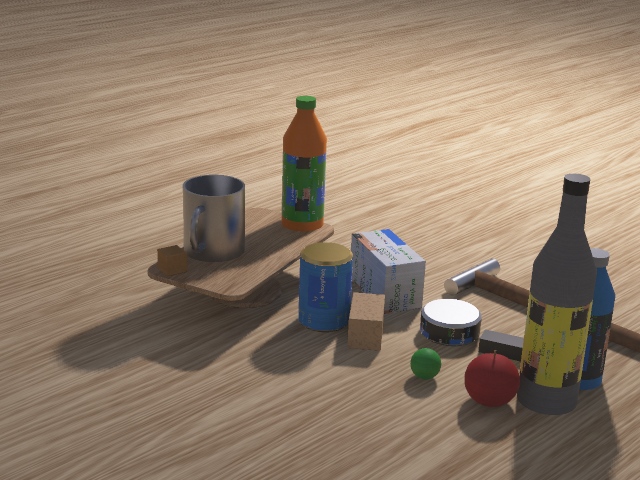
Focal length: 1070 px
The box @ x=388, y=269 is at a depth of 1.55 meters.
The block @ x=172, y=260 is at a depth of 1.49 meters.
The bottle @ x=559, y=309 is at a depth of 1.28 meters.
The can @ x=325, y=286 is at a depth of 1.48 meters.
